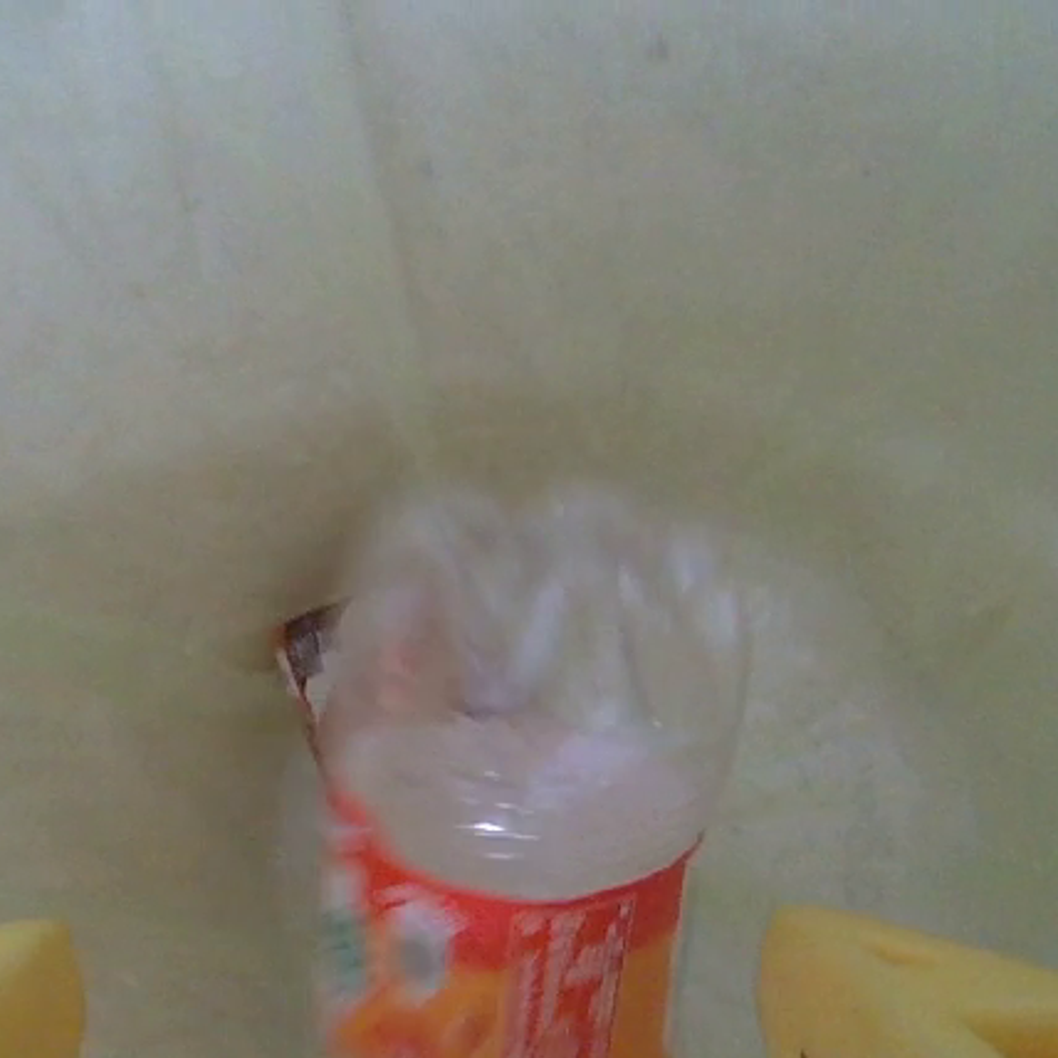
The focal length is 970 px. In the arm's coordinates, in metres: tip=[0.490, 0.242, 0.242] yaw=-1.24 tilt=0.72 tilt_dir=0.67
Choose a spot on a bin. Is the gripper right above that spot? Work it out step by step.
Bin: at (45, 322)
Going straight down, the gripper lands at: (569, 881)
Offset right in the picture ≈ -0.069 m
Offset up in the picture ≈ 0.094 m
Picture right, in the arm's axes = (cos(yaw), sin(yaw)) = (cos(-1.24), sin(-1.24)) = (0.325, -0.946)
Picture up, in the arm's axes = (-sin(yaw), cos(yaw)) = (0.946, 0.325)
Move = offset right × picture right + offset up × picture up = -0.069 × (0.325, -0.946) + 0.094 × (0.946, 0.325) = (0.066, 0.096) m
Target = tip + move = (0.490, 0.242) + (0.066, 0.096) = (0.556, 0.338) m
Distance to move = √(0.066² + 0.096²) = 0.116 m
Lined up (within 0.02 m)? 0.116 ≥ 0.02, so no
